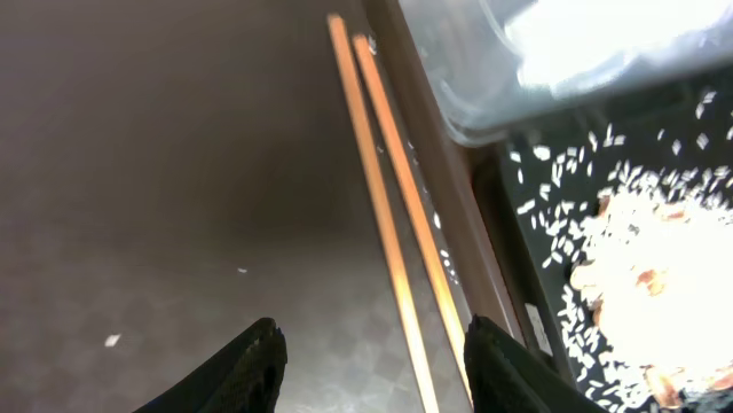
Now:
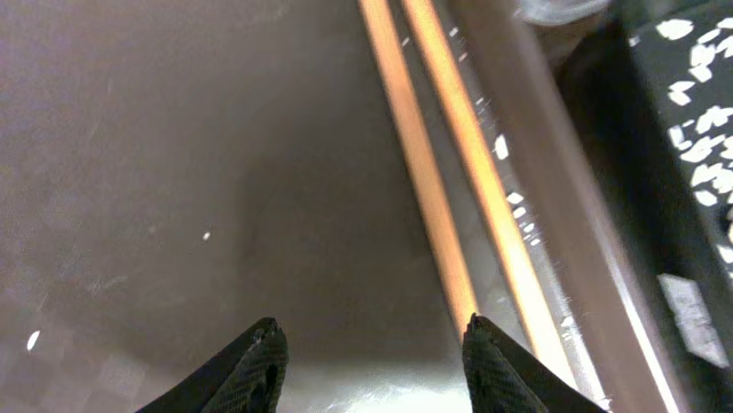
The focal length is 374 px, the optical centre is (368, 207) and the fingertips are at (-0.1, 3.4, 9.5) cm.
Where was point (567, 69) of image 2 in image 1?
[477, 175]
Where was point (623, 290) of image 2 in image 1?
[505, 312]
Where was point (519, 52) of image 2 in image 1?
[449, 162]
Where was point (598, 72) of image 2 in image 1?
[494, 184]
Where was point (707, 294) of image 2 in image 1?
[544, 314]
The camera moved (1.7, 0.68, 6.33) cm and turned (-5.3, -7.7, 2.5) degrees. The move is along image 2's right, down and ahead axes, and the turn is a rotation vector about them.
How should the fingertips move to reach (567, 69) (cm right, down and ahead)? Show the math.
Same point in image 1: (477, 175)
Lens distortion: small
Without the rotation = (477, 175) rotated by (5.3, 7.7, -2.5) degrees = (534, 131)
Shift in y = 131 - 69 = 62 px
Pixels from centre = 131 - 207 = -76 px
Depth = (focal length * move down - pixels from centre * move ahead) / shift = (374 * 0.68 - (-76) * 6.33) / 62 = (254.32 - (-481.08)) / 62 = 735.4 / 62 = 11.9 cm
Right of the camera = (x - centre x) * depth / focal length = (567 - 368) * 11.9 / 374 = 6.3 cm
Down from the camera = (y - centre y) * depth / focal length = (69 - 207) * 11.9 / 374 = -4.4 cm
From the fingertips = (right, down, depth) - fingertips = (6.3, -4.4, 11.9) - (-0.1, 3.4, 9.5) = (6.4, -7.8, 2.4) cm
Would closing now pinch that exact spot? no
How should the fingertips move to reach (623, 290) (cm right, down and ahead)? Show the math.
Same point in image 1: (505, 312)
Lens distortion: small
Without the rotation = (505, 312) rotated by (5.3, 7.7, -2.5) degrees = (566, 273)
Shift in x = 566 - 623 = -57 px
Pixels from centre = 566 - 368 = 198 px
Depth = (focal length * move right - pixels from centre * move ahead) / shift = (374 * 1.7 - 198 * 6.33) / (-57) = (635.8 - 1253.34) / (-57) = -617.54 / (-57) = 10.8 cm
Right of the camera = (x - centre x) * depth / focal length = (623 - 368) * 10.8 / 374 = 7.4 cm
Down from the camera = (y - centre y) * depth / focal length = (290 - 207) * 10.8 / 374 = 2.4 cm
From the fingertips = (right, down, depth) - fingertips = (7.4, 2.4, 10.8) - (-0.1, 3.4, 9.5) = (7.5, -1.0, 1.3) cm
Would closing now pinch that exact spot? no
